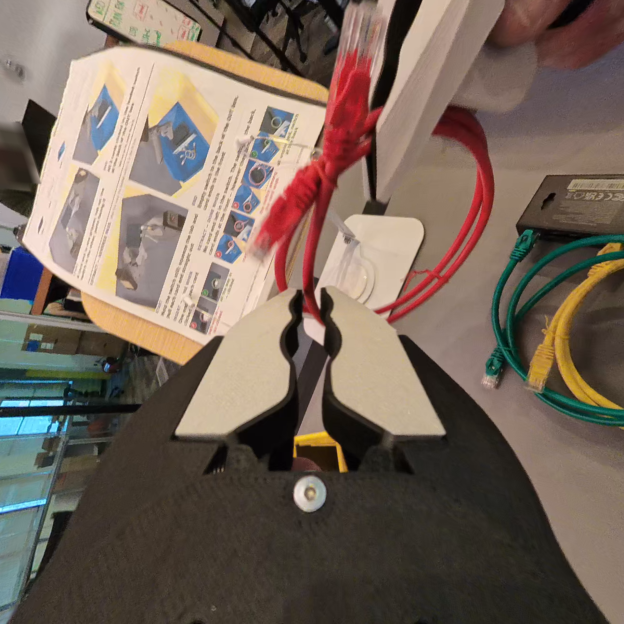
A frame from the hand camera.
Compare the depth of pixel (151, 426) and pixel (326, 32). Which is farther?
Measured from the camera, the farther of pixel (151, 426) and pixel (326, 32) is pixel (326, 32).
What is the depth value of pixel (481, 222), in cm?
The camera is separated from pixel (481, 222) by 15.5 cm.
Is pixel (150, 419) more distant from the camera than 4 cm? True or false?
true
